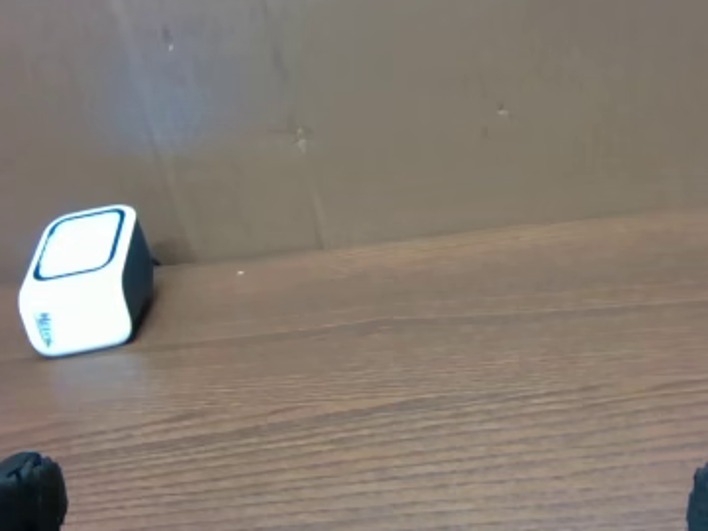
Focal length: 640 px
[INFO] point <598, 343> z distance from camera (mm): 423
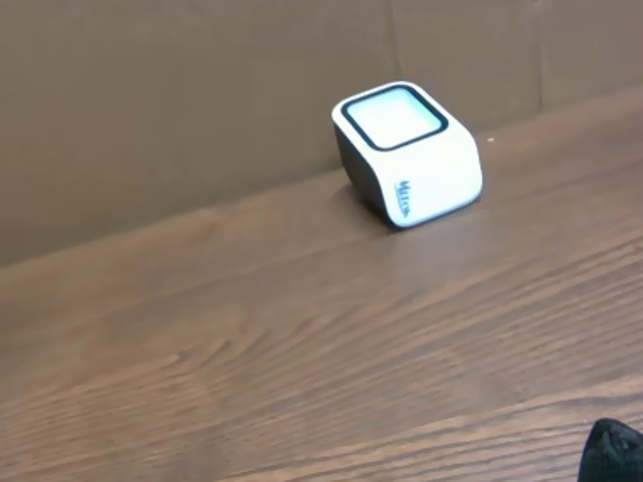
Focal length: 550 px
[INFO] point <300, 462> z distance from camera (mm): 295
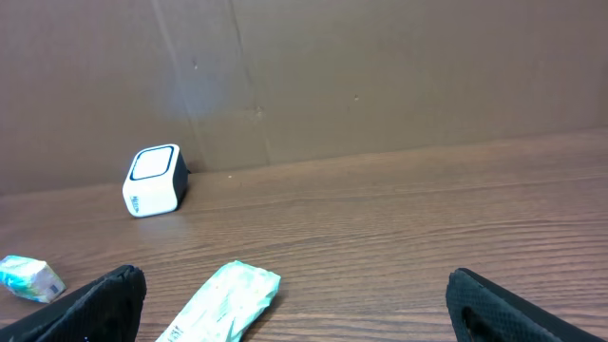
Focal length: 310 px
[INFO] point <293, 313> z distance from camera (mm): 308
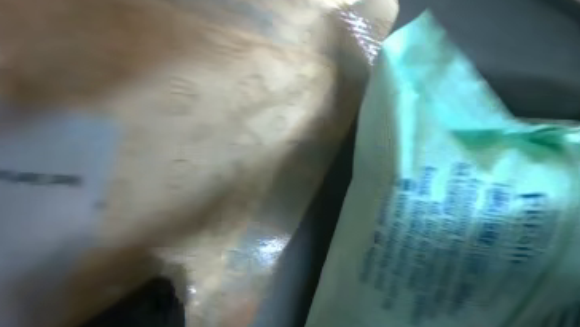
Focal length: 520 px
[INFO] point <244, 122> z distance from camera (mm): 83
